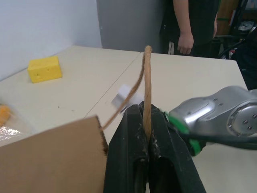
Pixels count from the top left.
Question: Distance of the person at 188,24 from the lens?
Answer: 81.6 cm

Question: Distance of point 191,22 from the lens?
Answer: 87.0 cm

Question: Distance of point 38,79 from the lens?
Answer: 51.9 cm

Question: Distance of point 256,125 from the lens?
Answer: 18.7 cm

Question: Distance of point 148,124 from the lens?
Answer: 6.6 cm

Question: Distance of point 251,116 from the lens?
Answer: 18.2 cm

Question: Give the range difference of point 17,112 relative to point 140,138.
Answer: 33.4 cm

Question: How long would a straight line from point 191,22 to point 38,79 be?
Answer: 81.5 cm

